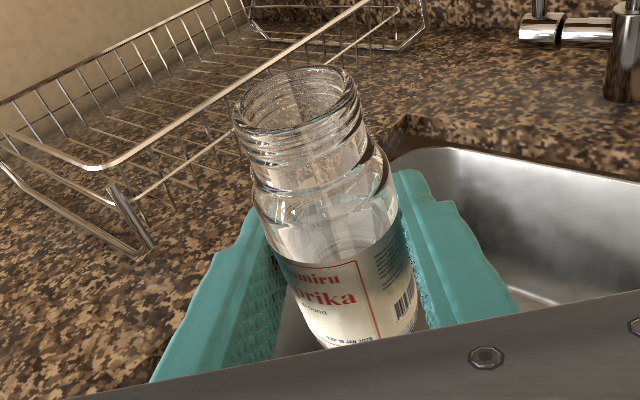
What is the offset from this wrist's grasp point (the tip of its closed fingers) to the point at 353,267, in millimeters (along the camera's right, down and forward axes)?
(2, 14, -44)

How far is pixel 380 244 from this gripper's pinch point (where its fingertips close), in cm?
4.5

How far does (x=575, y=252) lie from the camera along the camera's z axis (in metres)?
0.381

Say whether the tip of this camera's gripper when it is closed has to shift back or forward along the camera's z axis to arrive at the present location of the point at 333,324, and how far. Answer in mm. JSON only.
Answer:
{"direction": "back", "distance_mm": 24}

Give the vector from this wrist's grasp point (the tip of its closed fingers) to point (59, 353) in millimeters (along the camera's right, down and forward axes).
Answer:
(-161, 84, 101)

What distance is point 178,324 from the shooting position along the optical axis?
0.283 meters

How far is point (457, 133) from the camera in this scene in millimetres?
391

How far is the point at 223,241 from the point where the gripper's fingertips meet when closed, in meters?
0.167

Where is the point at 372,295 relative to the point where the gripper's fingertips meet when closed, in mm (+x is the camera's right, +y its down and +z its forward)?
(9, 24, -33)

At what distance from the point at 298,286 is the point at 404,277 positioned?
35mm

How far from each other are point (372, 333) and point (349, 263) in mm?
37

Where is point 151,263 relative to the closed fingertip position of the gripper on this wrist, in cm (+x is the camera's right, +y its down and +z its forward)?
(-12.3, 3.8, 14.8)

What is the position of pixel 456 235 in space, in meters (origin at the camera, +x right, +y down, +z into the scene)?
(0.034, 0.009, 0.121)

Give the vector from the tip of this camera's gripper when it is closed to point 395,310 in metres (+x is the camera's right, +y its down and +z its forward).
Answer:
(0.018, 0.031, -0.023)

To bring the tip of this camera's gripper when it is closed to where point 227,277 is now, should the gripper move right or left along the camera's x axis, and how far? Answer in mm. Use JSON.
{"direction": "left", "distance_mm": 32}

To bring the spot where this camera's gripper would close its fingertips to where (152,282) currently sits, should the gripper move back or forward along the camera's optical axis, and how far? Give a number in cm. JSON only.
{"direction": "forward", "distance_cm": 13.2}

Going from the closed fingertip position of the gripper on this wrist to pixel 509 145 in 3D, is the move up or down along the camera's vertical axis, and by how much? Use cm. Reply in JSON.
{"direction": "up", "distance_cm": 4.7}

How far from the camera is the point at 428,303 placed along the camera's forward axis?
0.101 meters

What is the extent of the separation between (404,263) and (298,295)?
0.036 meters

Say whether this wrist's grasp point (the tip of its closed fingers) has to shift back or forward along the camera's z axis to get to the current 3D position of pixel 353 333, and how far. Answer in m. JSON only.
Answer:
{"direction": "back", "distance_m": 0.022}
